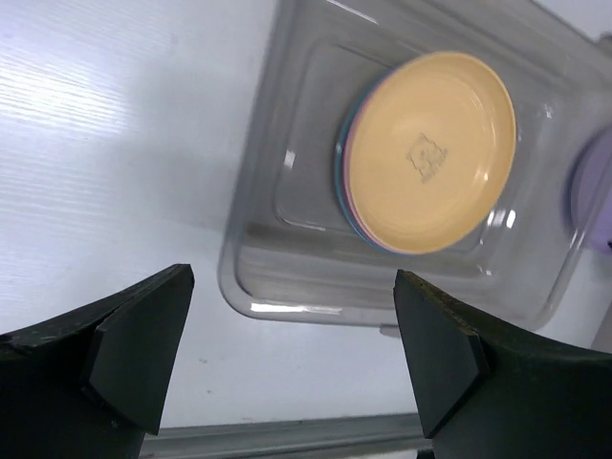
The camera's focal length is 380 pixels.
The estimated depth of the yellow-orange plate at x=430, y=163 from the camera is 395 mm.
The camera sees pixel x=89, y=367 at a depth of 81 mm.
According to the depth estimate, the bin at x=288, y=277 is 402 mm from the camera.
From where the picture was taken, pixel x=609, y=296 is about 664 mm away.
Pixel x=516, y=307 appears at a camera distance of 566 mm.
